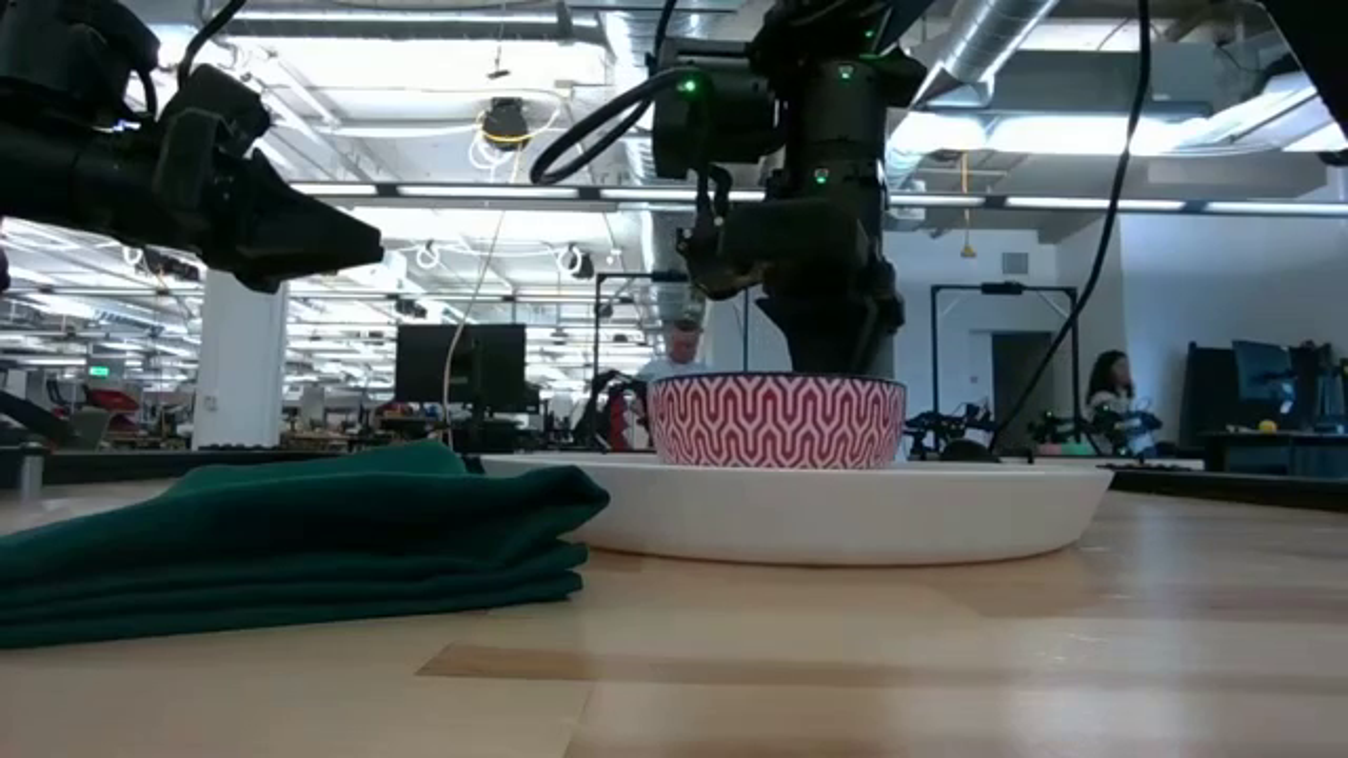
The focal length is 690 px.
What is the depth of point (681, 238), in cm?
37.6
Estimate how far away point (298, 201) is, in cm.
40.9
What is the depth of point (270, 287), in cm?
49.6
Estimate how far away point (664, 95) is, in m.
0.371
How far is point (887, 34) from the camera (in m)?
0.404
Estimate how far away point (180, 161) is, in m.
0.340
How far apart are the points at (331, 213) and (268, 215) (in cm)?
3.4
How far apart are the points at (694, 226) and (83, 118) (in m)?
0.367
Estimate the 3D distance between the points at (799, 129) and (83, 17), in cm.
40.7
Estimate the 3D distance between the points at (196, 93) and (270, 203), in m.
0.077
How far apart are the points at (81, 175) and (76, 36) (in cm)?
8.0
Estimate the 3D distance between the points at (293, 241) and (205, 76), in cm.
11.1
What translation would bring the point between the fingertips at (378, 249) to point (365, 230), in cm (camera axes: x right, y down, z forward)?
0.2, -0.8, -2.3
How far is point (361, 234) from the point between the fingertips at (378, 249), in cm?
2.5
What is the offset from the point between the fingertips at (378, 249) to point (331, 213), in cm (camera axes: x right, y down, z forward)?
-1.4, -1.5, -3.4
